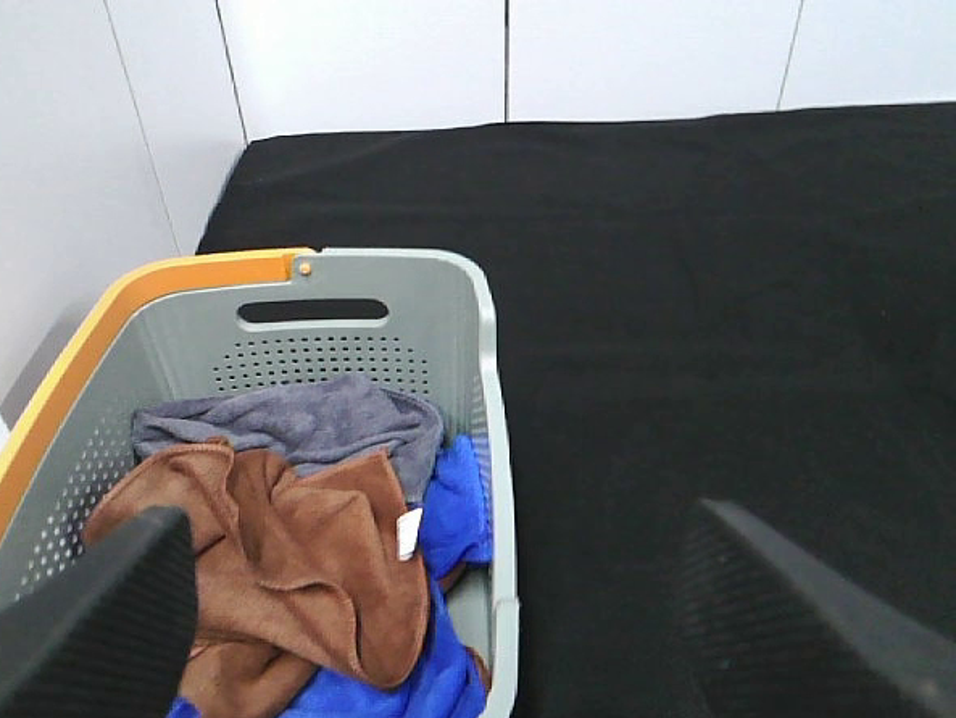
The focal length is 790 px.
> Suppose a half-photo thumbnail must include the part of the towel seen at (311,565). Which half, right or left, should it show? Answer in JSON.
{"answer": "left"}
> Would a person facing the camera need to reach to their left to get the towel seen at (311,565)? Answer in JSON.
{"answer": "no"}
